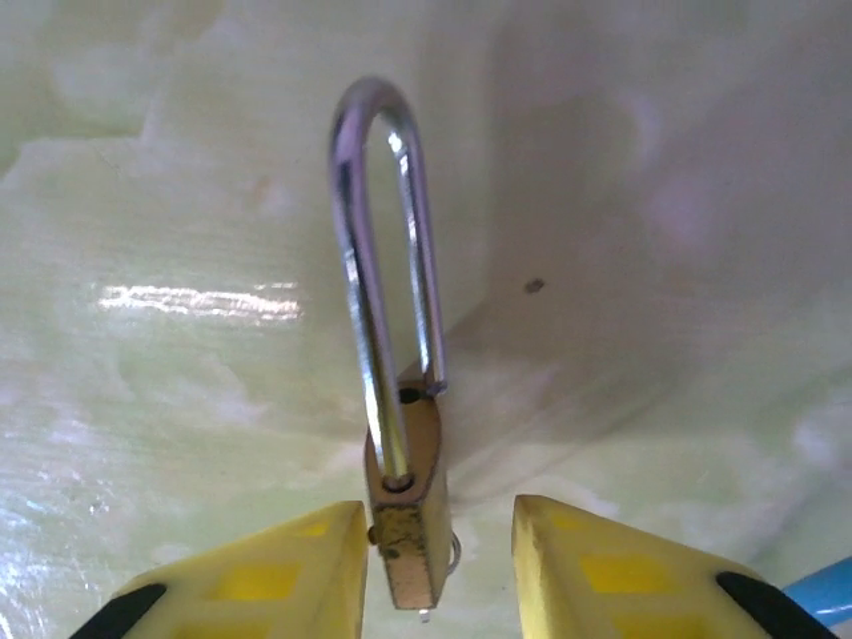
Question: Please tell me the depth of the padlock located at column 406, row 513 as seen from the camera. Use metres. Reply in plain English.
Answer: I'd say 0.080 m.

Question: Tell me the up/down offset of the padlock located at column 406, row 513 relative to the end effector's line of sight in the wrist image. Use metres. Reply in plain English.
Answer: Around 0.011 m up, I think.

